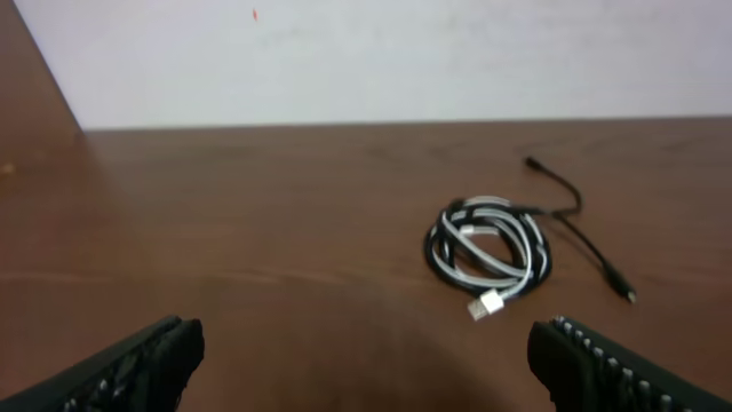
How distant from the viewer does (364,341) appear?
270 mm

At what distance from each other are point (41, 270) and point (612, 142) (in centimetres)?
68.4

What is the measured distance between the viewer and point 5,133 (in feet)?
1.715

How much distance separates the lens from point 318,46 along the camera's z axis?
54.2 cm

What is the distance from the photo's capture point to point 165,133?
612 millimetres

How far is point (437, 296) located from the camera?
0.302 m

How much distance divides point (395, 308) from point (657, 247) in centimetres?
25.0

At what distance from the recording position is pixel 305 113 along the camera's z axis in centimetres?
60.2

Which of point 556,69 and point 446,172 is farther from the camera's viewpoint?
point 556,69

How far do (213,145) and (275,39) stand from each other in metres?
0.182

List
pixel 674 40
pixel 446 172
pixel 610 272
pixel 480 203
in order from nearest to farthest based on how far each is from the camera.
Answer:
pixel 610 272, pixel 480 203, pixel 446 172, pixel 674 40

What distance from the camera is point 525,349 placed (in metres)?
0.260

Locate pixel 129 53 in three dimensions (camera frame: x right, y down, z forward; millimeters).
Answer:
(-366, -234, 563)

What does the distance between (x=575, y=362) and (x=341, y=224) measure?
321mm

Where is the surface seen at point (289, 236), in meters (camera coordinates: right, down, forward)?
(-0.079, 0.030, 0.375)

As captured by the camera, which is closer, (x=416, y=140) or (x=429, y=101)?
(x=416, y=140)

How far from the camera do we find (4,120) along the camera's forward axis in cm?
52.1
